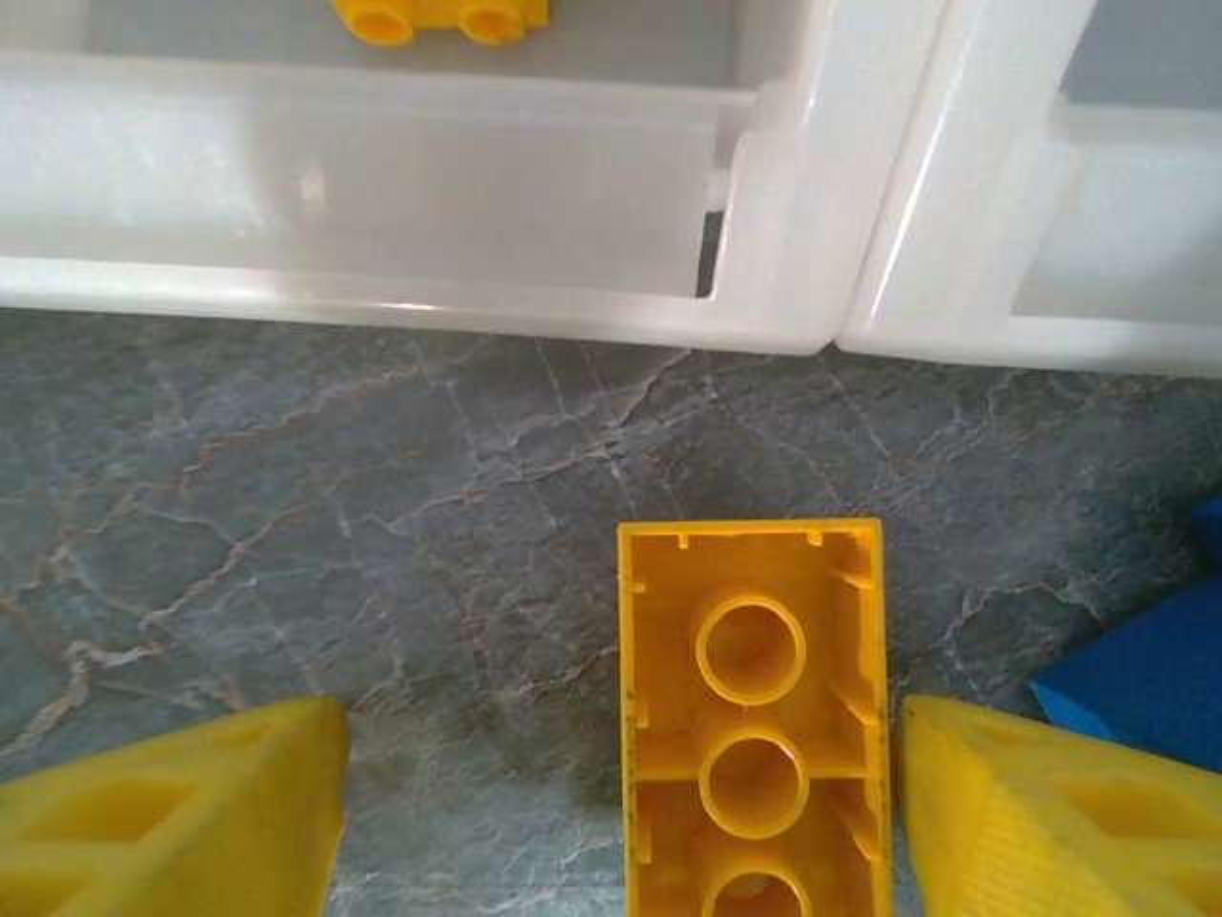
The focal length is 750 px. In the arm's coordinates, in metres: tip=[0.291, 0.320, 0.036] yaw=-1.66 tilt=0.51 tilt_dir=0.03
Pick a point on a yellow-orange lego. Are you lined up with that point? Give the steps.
Yellow-orange lego: at (753, 660)
Spot straight below the gripper: (621, 733)
Error right in the picture ~ 0.017 m
Error up in the picture ~ 0.009 m
Picture right, in the arm's axes = (cos(yaw), sin(yaw)) = (cos(-1.66), sin(-1.66)) = (-0.089, -0.996)
Picture up, in the arm's axes = (-sin(yaw), cos(yaw)) = (0.996, -0.089)
Move = error right * picture right + error up * picture up = 0.017 * (-0.089, -0.996) + 0.009 * (0.996, -0.089) = (0.007, -0.018) m
Target = tip + move = (0.291, 0.320) + (0.007, -0.018) = (0.298, 0.302) m
Distance to move = sqrt(0.007**2 + (-0.018)**2) = 0.019 m
Lined up (within 0.02 m)? 0.019 < 0.02, so yes
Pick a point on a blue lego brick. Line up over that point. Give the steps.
Blue lego brick: at (1142, 686)
Spot straight below the gripper: (621, 733)
Error right in the picture ~ 0.065 m
Error up in the picture ~ 0.006 m
Picture right, in the arm's axes = (cos(yaw), sin(yaw)) = (cos(-1.66), sin(-1.66)) = (-0.089, -0.996)
Picture up, in the arm's axes = (-sin(yaw), cos(yaw)) = (0.996, -0.089)
Move = error right * picture right + error up * picture up = 0.065 * (-0.089, -0.996) + 0.006 * (0.996, -0.089) = (0.000, -0.065) m
Target = tip + move = (0.291, 0.320) + (0.000, -0.065) = (0.291, 0.255) m
Distance to move = sqrt(0.000**2 + (-0.065)**2) = 0.065 m
Already lined up (within 0.02 m)? 0.065 >= 0.02, so no
